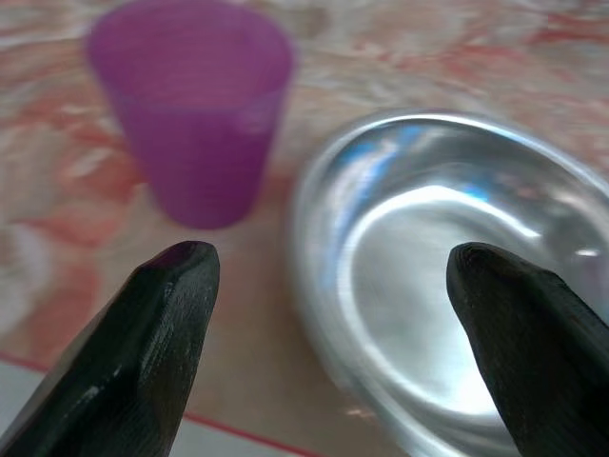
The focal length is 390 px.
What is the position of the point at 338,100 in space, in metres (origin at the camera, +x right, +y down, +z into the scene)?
(0.022, -0.092, 0.276)

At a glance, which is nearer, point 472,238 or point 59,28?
point 472,238

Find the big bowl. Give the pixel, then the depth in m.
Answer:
(409,276), 0.194 m

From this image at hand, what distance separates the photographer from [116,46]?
0.437ft

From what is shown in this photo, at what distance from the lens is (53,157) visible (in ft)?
0.681

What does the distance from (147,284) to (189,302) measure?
0.011 m

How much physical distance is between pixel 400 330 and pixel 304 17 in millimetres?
289

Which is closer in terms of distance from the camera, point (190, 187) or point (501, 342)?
point (501, 342)

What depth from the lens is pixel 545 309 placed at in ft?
0.220

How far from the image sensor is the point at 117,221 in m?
0.191

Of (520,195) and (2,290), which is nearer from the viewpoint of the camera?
(2,290)

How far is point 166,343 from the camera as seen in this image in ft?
0.216

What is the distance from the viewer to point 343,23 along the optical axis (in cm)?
34.7

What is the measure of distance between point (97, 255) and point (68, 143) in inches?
3.11

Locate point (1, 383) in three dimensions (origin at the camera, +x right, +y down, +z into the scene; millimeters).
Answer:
(-115, 58, 144)

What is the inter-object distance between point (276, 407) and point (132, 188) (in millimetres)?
133

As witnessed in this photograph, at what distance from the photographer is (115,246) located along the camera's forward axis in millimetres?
184

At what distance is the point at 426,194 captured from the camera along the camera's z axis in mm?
220
